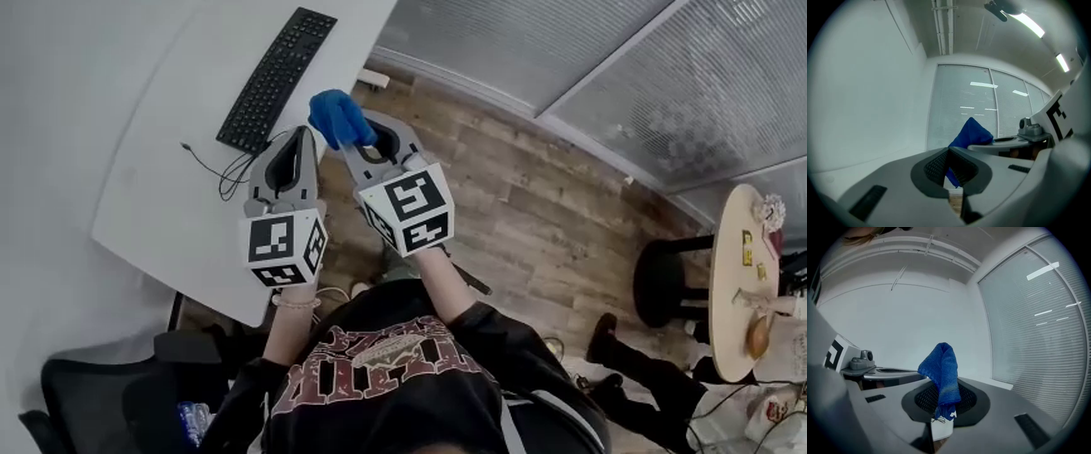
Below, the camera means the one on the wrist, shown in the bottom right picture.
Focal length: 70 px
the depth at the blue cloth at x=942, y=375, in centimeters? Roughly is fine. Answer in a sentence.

From where the picture was taken, the blue cloth at x=942, y=375 is about 9 centimeters away.

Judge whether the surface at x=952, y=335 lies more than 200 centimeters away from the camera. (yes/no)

No

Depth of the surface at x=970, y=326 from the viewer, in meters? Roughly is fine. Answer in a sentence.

Along the camera's viewing axis, the surface at x=970, y=326 is 1.09 meters out.

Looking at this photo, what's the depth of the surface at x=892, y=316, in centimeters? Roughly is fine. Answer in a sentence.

The range from the camera to the surface at x=892, y=316 is 62 centimeters.

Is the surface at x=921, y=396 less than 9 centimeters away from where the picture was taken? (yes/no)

Yes

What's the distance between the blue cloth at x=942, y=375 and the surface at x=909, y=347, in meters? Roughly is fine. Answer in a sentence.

distance from the blue cloth at x=942, y=375 to the surface at x=909, y=347 is roughly 0.71 meters

